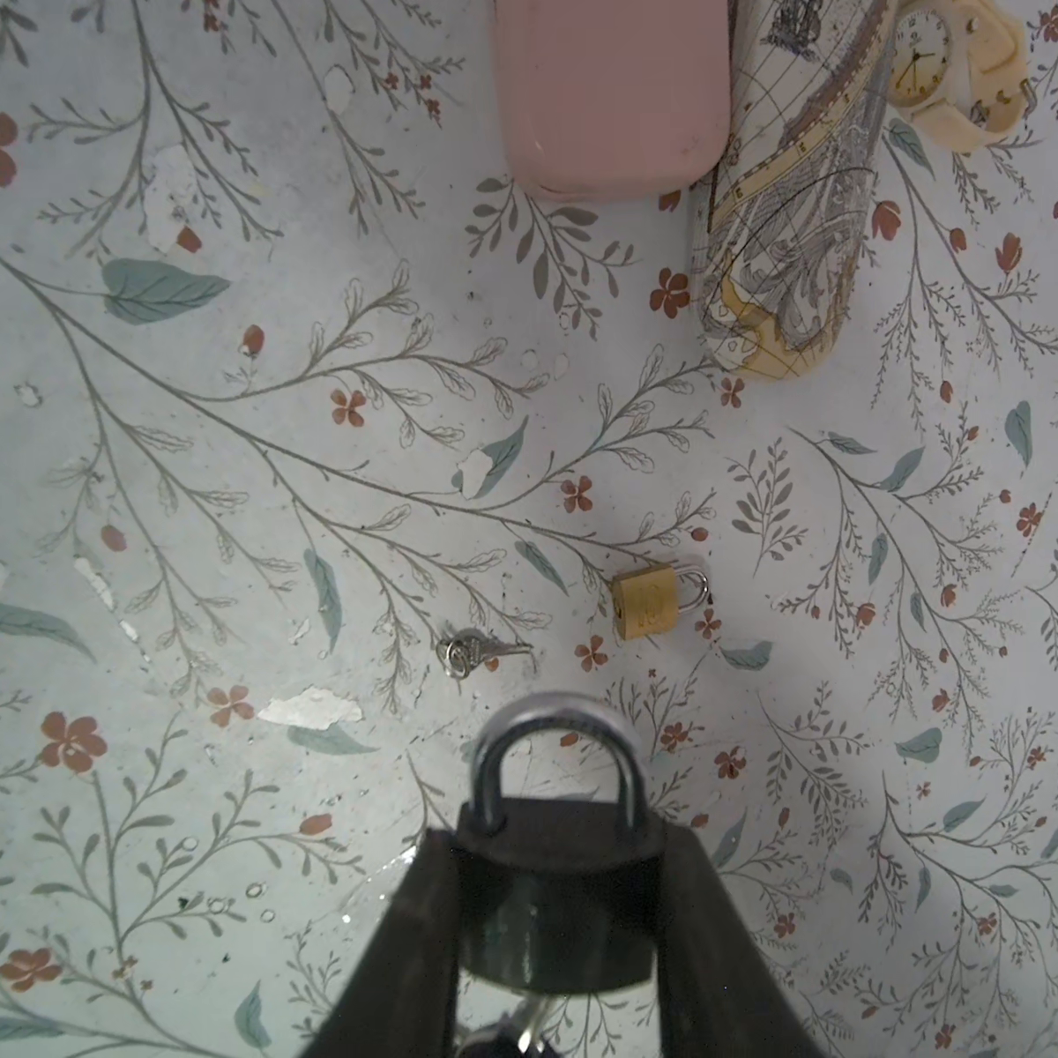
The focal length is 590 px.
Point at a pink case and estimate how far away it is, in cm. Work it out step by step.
Location: (614, 91)
Edges: (497, 100), (730, 100)
Size in the image = 730 − 497 = 233 px
True size ≈ 7.2 cm
Distance = focal length × true size ÷ size in the image = 590 × 7.2 ÷ 233 = 18.2 cm
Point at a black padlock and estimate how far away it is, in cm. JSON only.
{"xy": [559, 915], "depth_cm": 8.0}
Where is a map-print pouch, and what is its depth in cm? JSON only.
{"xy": [793, 201], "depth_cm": 19.3}
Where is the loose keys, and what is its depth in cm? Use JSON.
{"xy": [478, 653], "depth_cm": 22.8}
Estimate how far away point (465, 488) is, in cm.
21.5
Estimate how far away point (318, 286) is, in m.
0.188
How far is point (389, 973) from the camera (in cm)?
6.7
